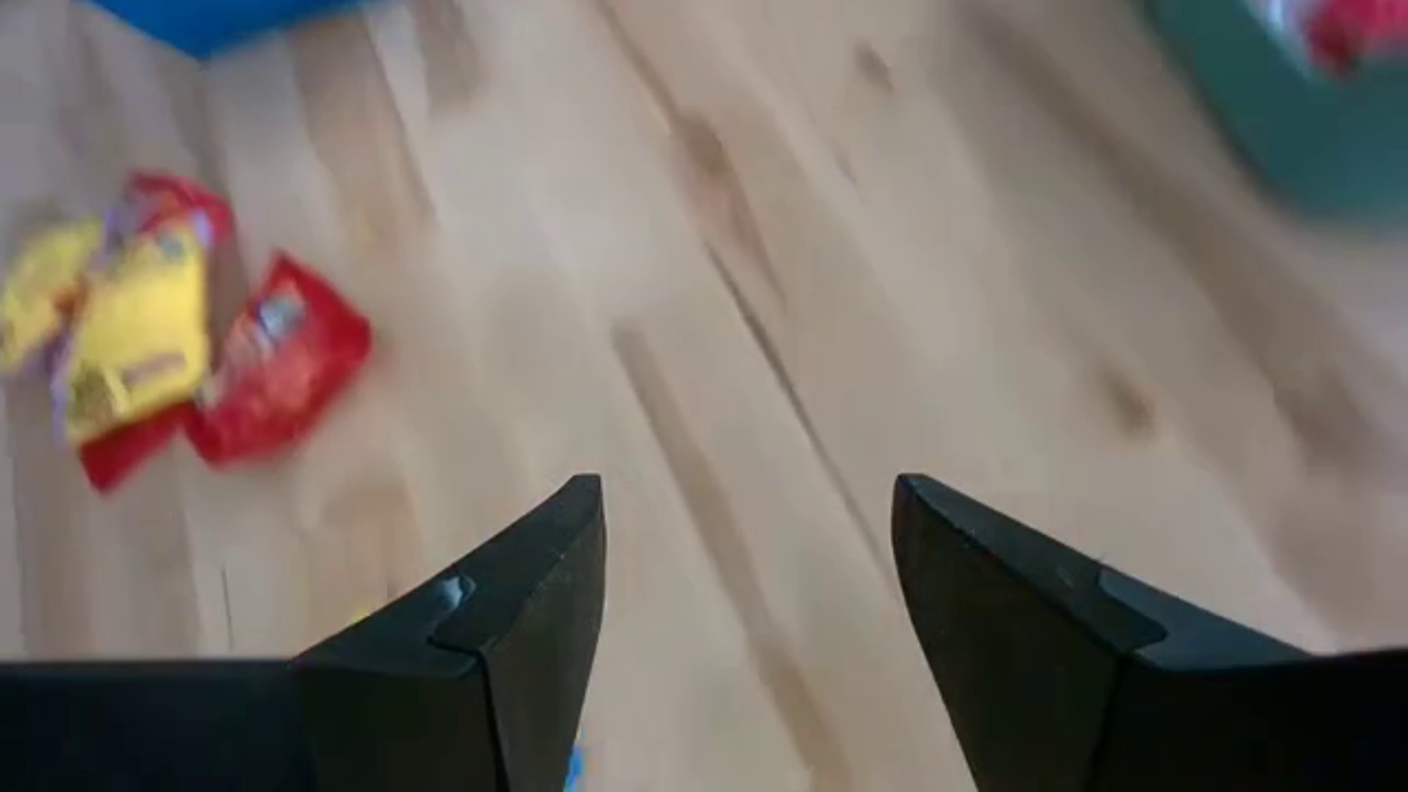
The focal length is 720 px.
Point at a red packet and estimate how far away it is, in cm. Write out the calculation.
Pixel: (300, 333)
Opposite edges: (221, 466), (332, 291)
Size in pixels = sqrt((332 - 221)^2 + (466 - 291)^2) = 207 px
Physical size ≈ 7.4 cm
Depth = focal length * physical size / size in pixels = 720 * 7.4 / 207 = 25.7 cm
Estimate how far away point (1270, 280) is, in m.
0.202
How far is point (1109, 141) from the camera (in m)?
0.226
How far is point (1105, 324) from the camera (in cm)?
20.9
